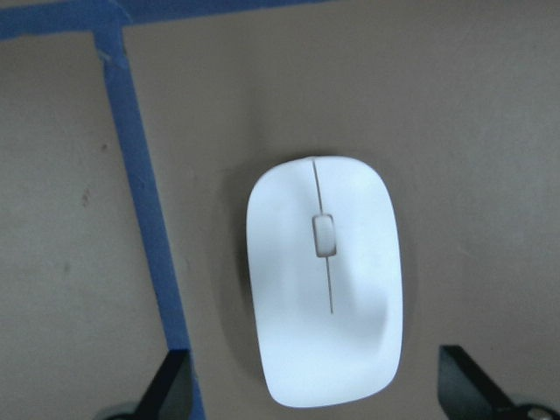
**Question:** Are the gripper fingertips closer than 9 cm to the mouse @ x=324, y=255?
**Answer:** Yes

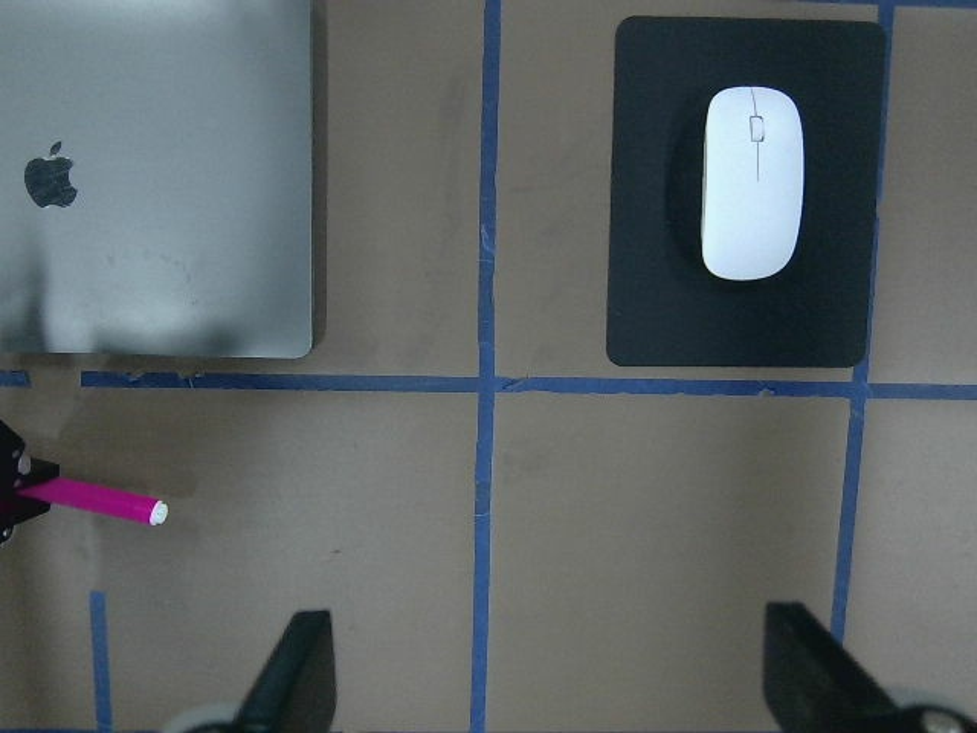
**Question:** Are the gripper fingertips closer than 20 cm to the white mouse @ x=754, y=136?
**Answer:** No

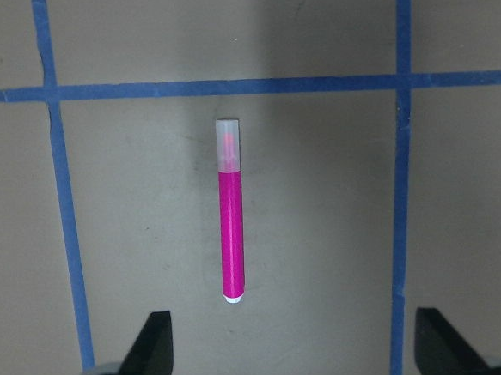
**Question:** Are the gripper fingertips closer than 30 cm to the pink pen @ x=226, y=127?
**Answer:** Yes

